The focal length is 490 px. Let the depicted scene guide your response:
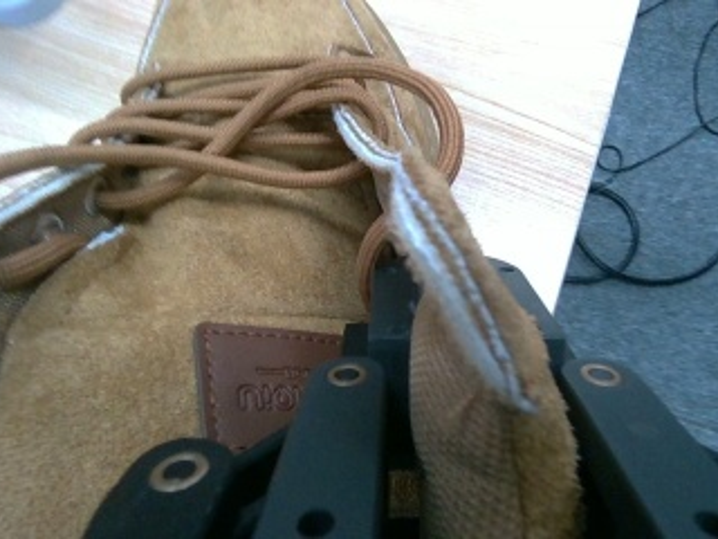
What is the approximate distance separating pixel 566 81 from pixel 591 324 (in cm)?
70.1

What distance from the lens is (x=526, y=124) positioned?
0.709 feet

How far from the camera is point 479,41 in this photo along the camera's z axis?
0.230m

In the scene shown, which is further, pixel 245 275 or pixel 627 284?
pixel 627 284

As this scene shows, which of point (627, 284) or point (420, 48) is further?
point (627, 284)

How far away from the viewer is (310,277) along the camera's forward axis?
0.434 feet

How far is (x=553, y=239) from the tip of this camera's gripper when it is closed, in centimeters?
11.2

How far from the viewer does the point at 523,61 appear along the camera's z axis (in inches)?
8.82

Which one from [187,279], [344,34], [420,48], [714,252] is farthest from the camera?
[714,252]

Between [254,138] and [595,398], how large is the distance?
10.2cm

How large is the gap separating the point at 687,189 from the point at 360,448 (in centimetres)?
100.3

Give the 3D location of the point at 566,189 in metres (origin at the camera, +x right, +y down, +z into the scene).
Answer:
(0.091, -0.035, 0.206)

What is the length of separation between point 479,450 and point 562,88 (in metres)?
0.205

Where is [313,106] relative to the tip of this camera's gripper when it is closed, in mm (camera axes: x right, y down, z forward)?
(-31, -50, 22)

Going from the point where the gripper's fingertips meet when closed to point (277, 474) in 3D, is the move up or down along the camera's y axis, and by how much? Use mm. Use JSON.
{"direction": "down", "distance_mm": 18}

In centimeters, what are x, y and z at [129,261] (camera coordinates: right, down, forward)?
(-6.0, -0.2, 13.3)

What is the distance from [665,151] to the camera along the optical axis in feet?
2.840

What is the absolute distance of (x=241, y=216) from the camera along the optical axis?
0.457 ft

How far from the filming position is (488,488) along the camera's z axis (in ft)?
0.203

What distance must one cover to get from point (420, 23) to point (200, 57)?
121 mm

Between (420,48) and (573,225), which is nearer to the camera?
(573,225)

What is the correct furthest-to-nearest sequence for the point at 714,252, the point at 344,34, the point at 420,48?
the point at 714,252, the point at 420,48, the point at 344,34

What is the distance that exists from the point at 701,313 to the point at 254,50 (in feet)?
2.964

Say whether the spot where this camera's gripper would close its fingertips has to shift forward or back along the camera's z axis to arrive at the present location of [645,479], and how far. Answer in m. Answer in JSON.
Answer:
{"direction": "back", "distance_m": 0.059}

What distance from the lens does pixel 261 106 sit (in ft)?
0.402

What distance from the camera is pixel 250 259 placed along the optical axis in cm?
13.7

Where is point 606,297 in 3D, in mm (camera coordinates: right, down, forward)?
(440, 50, 827)
